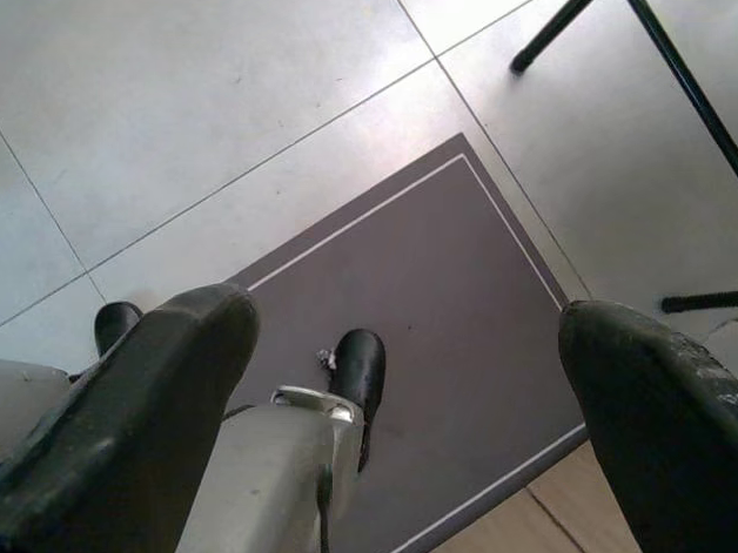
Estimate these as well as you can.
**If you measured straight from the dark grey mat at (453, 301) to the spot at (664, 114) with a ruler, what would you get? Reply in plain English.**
It comes to 398 mm.

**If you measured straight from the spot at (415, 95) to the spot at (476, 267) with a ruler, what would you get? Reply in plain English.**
It comes to 255 mm.

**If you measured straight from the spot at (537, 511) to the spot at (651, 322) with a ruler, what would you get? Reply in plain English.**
It comes to 617 mm.

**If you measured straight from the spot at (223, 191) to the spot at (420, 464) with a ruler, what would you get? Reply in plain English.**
It comes to 467 mm.

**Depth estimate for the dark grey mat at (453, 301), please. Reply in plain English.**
Its depth is about 665 mm.

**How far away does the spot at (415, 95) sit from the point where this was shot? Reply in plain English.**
Close to 662 mm.

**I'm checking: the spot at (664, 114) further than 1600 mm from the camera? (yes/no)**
No.

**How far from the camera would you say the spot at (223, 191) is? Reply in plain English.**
Approximately 662 mm.

